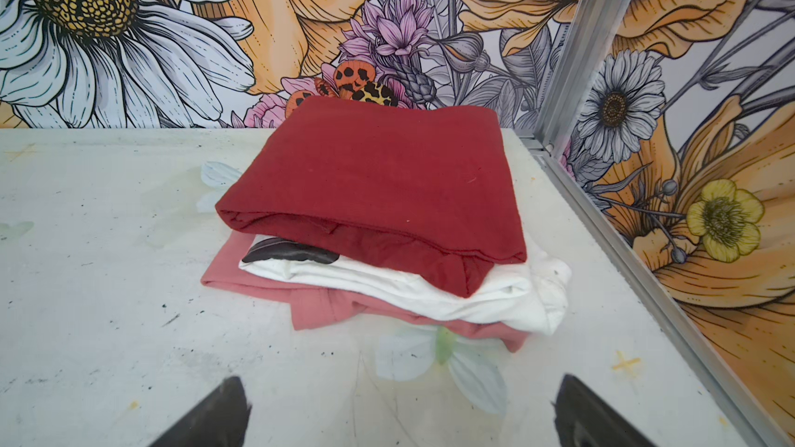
Input: how far left-right is the folded dark red t-shirt at (x=387, y=176) relative to the hand
[cm]
Output: Left 0.8 cm.
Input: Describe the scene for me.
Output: A small stack of folded cloth items sits on a scuffed white surface with faint floral prints and some marks. The walls behind and to the right are covered in a bold flower pattern in orange, pink, grey and white. Two blurry dark gripper tips show at the bottom edge.
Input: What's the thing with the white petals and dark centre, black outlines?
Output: A printed daisy-like flower
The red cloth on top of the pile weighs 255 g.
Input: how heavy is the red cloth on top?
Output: The red cloth on top weighs 255 g.
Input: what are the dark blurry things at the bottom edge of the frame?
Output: Gripper fingertips
